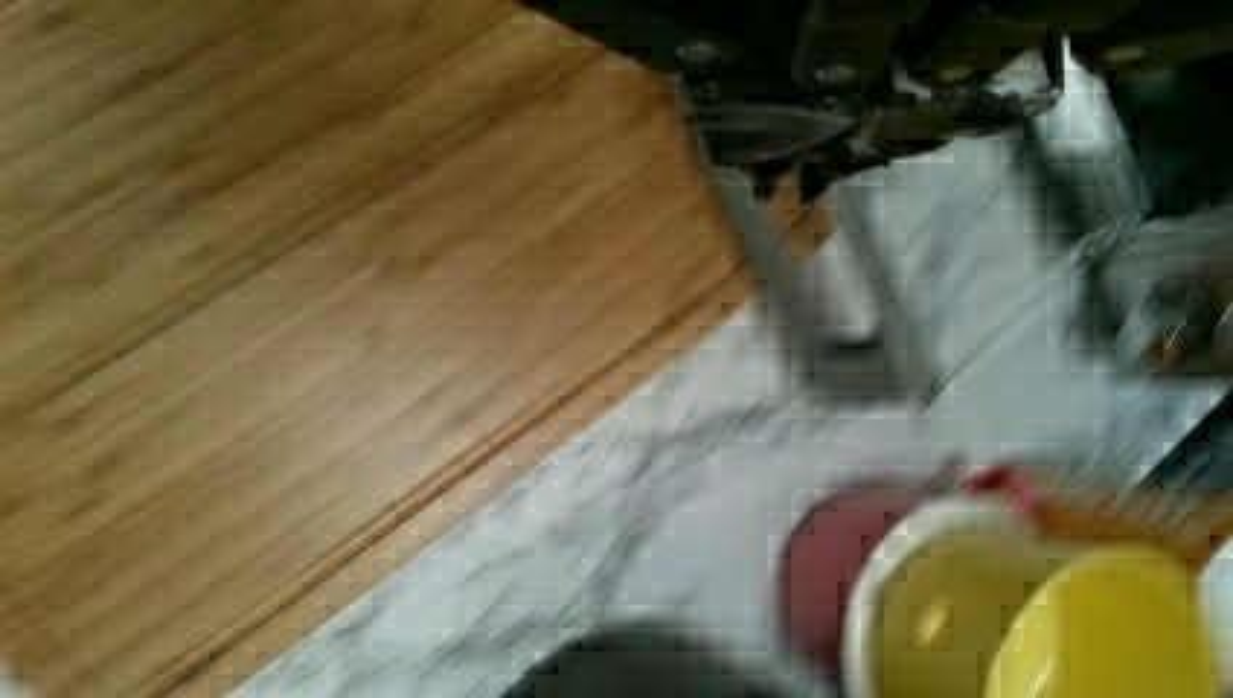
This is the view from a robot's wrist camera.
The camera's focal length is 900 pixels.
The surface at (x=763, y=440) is 0.0 centimeters above the countertop.
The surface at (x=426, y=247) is 1.7 centimeters above the countertop.
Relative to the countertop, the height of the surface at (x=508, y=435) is 1.6 centimeters.
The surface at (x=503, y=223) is 1.7 centimeters above the countertop.
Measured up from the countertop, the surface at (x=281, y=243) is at 1.6 centimeters.
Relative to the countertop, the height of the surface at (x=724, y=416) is 0.0 centimeters.
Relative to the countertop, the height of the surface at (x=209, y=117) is 1.5 centimeters.
